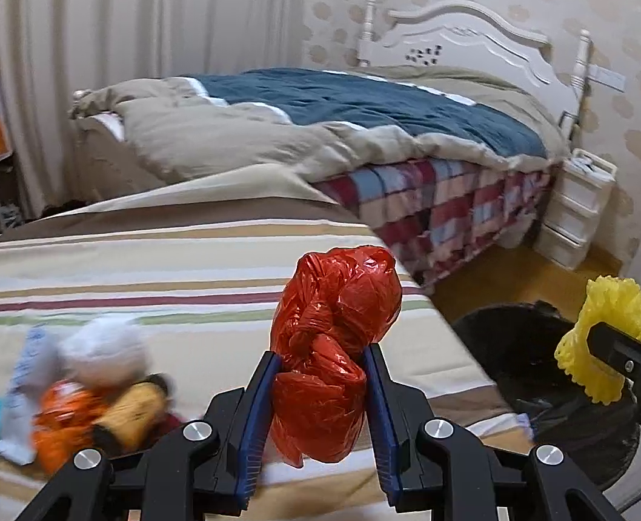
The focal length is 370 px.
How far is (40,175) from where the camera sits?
1.494 metres

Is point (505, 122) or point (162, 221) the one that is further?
point (505, 122)

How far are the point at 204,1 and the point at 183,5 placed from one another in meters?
0.148

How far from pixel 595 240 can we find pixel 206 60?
255.0cm

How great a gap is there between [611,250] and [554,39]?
126.5 centimetres

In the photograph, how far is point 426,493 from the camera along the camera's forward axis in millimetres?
61

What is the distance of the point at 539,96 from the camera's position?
1.697 metres

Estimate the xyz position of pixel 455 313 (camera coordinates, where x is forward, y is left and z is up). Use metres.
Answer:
(1.295, -0.495, -0.193)

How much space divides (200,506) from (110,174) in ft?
4.255

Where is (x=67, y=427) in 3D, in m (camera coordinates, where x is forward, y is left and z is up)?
(0.149, 0.134, -0.088)

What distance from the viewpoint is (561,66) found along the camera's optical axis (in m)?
1.560

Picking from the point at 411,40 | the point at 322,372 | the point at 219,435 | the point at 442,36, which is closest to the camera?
the point at 219,435

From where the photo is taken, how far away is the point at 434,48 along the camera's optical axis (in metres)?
2.065

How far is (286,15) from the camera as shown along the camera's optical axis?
84.17 inches

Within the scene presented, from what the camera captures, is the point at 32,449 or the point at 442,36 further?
the point at 442,36

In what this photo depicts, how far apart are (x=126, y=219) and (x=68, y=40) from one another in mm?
1711

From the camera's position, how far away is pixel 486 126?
1104 millimetres

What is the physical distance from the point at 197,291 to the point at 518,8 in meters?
2.364

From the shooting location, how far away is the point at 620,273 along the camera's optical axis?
5.349ft

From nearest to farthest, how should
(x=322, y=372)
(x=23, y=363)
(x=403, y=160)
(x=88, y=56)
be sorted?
(x=322, y=372)
(x=23, y=363)
(x=403, y=160)
(x=88, y=56)

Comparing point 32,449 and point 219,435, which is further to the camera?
point 32,449

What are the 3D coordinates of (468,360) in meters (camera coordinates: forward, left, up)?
(0.263, -0.114, -0.077)

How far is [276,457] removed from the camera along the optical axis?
18.9cm
